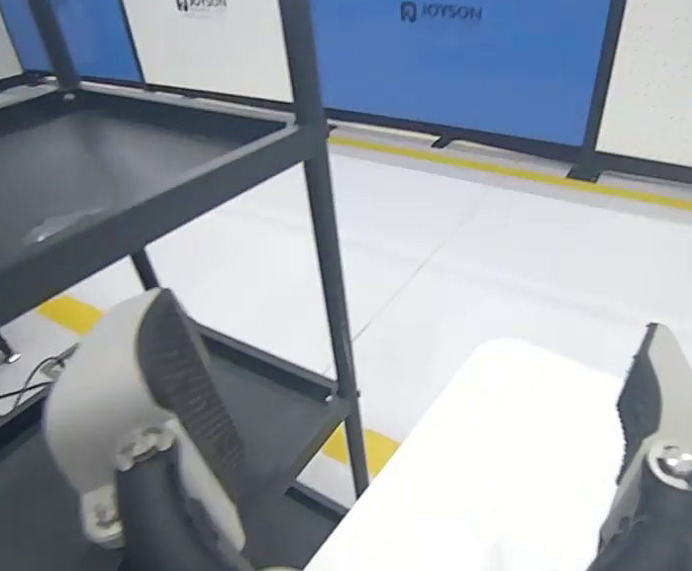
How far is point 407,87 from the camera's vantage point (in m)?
2.270

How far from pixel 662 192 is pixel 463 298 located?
3.863ft

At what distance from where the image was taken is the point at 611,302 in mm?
1333

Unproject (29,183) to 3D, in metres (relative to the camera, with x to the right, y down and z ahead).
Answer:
(-0.240, -0.078, 0.387)

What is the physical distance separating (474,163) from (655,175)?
2.609 feet

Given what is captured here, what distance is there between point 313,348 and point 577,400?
1011 mm

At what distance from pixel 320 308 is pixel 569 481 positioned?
1.183m

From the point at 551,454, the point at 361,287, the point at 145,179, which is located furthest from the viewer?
the point at 361,287

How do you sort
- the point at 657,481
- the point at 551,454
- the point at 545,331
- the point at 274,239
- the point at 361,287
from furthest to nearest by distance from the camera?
the point at 274,239
the point at 361,287
the point at 545,331
the point at 551,454
the point at 657,481

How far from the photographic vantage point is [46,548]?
50.9 cm

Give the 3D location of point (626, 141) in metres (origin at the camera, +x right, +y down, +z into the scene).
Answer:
(1.178, -0.618, 1.872)

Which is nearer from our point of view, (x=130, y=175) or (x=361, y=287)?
(x=130, y=175)

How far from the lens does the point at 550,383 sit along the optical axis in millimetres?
344

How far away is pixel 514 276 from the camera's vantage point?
4.862ft

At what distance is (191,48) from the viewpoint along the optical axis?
283.2 centimetres

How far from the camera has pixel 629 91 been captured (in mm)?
1773

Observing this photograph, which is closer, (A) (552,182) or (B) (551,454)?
(B) (551,454)

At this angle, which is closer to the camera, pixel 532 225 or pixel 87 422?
pixel 87 422

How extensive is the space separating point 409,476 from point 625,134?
2073 millimetres

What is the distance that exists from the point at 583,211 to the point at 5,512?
188.3cm

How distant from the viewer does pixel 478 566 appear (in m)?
0.248

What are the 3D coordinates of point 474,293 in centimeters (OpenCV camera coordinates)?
(39.7, 2.3, 142.5)

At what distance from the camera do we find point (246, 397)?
65.0cm
